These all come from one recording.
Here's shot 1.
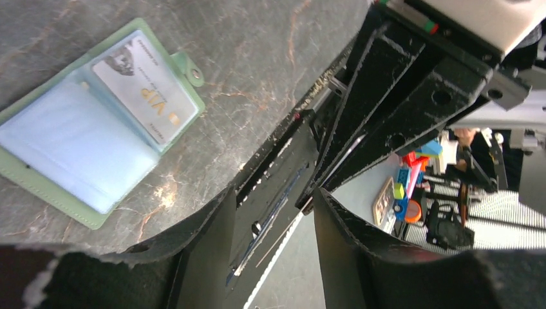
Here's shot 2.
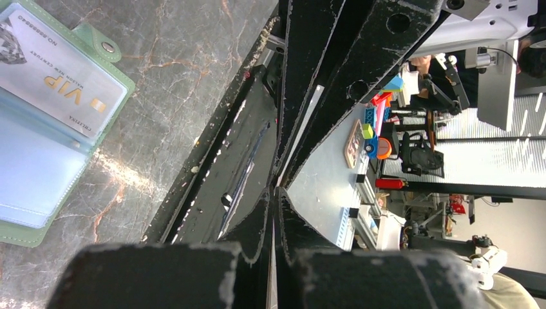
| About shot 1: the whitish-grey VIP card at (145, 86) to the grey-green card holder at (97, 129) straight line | 5.4 cm. |
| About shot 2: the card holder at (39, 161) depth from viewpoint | 20.3 cm. |
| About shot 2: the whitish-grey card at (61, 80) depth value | 21.4 cm. |
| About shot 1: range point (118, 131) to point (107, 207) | 6.4 cm. |
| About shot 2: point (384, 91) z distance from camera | 87.5 cm. |
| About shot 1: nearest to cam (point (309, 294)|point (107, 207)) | Point (107, 207). |
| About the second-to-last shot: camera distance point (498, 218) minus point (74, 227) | 267.9 cm. |
